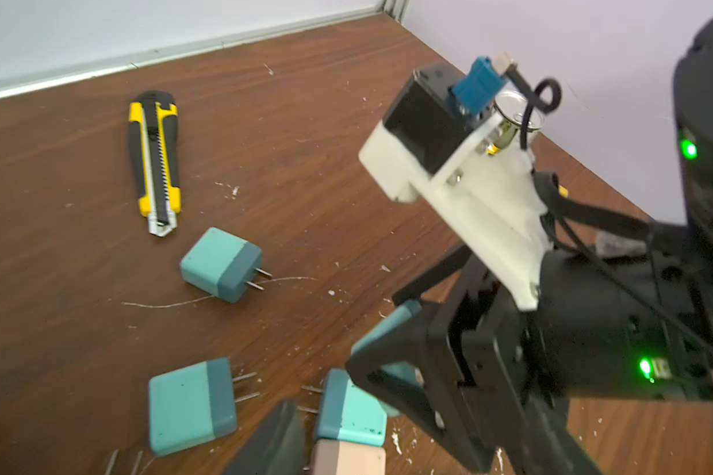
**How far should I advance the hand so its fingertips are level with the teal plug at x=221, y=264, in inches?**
6.9 inches

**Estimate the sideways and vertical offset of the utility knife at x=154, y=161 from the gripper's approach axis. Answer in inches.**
Left 8.7 inches; down 1.9 inches

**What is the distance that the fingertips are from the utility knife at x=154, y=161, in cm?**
33.9 centimeters

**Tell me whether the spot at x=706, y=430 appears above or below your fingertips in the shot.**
Below

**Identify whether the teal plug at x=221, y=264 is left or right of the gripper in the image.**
Left

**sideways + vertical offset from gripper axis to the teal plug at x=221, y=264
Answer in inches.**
Left 5.5 inches; down 3.7 inches

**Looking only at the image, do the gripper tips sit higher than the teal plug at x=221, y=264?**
No

